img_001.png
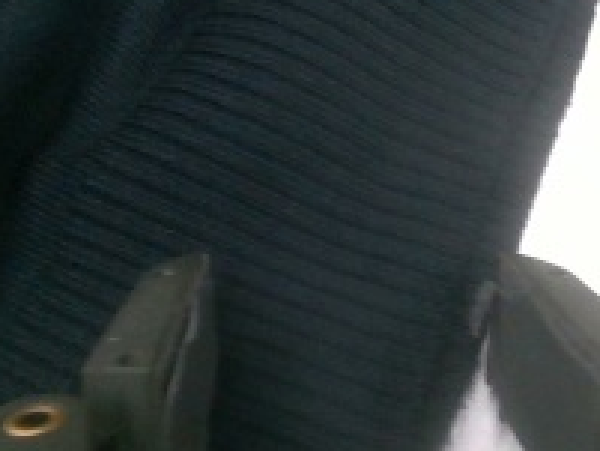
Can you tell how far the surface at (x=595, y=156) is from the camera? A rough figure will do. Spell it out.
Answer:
one hundred forty-two millimetres
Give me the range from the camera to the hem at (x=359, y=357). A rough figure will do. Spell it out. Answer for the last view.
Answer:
ninety-seven millimetres
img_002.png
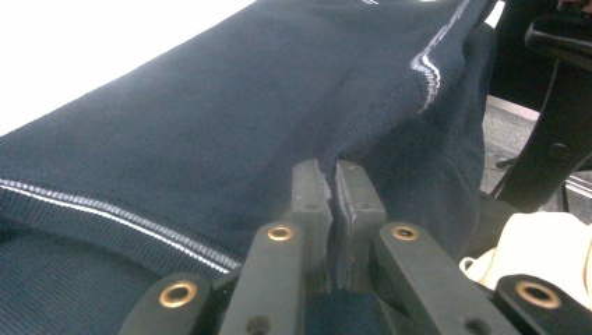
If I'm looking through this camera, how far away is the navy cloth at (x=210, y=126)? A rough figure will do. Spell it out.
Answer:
two hundred three millimetres
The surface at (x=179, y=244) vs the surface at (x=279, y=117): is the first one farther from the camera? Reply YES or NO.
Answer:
NO
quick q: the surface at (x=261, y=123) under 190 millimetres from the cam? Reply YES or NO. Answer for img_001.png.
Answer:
YES
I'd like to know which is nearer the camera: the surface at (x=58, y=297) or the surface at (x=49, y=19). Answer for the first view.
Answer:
the surface at (x=58, y=297)
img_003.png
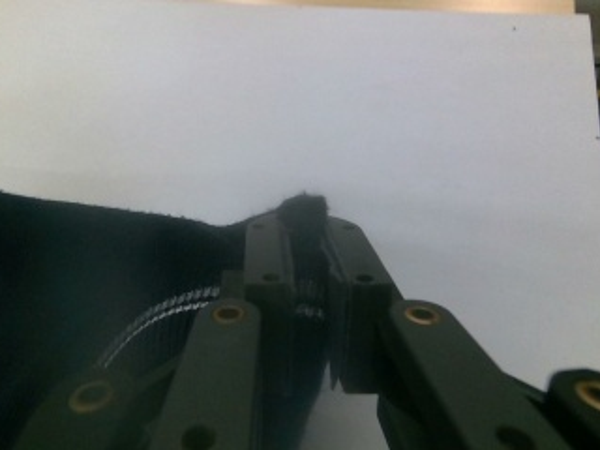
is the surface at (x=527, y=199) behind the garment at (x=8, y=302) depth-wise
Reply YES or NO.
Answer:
YES
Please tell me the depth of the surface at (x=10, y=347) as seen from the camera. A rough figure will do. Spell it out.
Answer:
one hundred fifty-one millimetres
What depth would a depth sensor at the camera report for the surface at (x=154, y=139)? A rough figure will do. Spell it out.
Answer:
two hundred forty-three millimetres
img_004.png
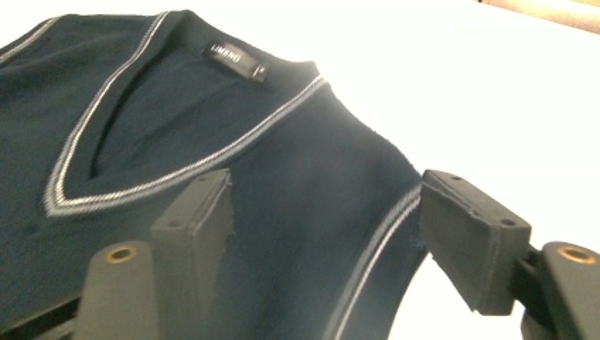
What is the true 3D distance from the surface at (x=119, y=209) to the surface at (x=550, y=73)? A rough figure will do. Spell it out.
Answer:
three hundred twenty-eight millimetres
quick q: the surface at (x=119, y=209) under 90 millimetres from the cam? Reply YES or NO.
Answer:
NO
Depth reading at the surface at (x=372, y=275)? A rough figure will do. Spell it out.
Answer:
one hundred sixty millimetres
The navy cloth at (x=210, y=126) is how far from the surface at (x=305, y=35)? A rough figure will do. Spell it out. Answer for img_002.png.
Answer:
one hundred fifty-one millimetres
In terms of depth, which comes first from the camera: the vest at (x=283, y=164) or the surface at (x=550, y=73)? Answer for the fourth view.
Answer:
the vest at (x=283, y=164)
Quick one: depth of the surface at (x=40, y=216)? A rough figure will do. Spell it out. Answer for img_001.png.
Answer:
one hundred ten millimetres
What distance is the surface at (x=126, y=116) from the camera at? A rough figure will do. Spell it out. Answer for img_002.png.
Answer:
two hundred seven millimetres
